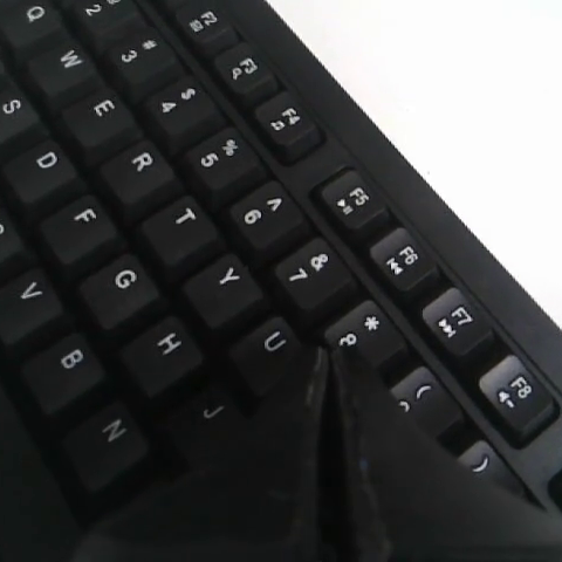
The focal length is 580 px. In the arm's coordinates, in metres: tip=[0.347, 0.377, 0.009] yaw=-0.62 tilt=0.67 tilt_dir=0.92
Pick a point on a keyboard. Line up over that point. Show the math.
Keyboard: at (177, 207)
Where the gripper would land: (327, 420)
Gap right in the picture ~ -0.037 m
Gap up in the picture ~ 0.048 m
Picture right, in the arm's axes = (cos(yaw), sin(yaw)) = (cos(-0.62), sin(-0.62)) = (0.814, -0.581)
Picture up, in the arm's axes = (-sin(yaw), cos(yaw)) = (0.581, 0.814)
Move = gap right * picture right + gap up * picture up = -0.037 * (0.814, -0.581) + 0.048 * (0.581, 0.814) = (-0.002, 0.061) m
Goal = tip + move = (0.347, 0.377) + (-0.002, 0.061) = (0.345, 0.438) m
Length of the move = sqrt((-0.002)**2 + 0.061**2) = 0.061 m
Lined up already (within 0.02 m)? 0.061 >= 0.02, so no
